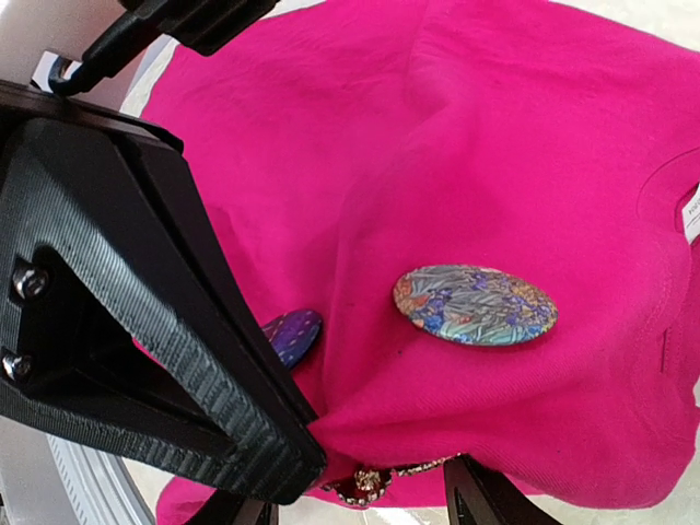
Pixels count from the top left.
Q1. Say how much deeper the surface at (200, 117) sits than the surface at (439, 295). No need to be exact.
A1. 26 cm

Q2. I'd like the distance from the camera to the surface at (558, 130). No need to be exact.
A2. 18 cm

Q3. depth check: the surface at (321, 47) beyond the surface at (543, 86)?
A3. yes

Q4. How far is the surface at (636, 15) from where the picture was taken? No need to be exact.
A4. 18 cm

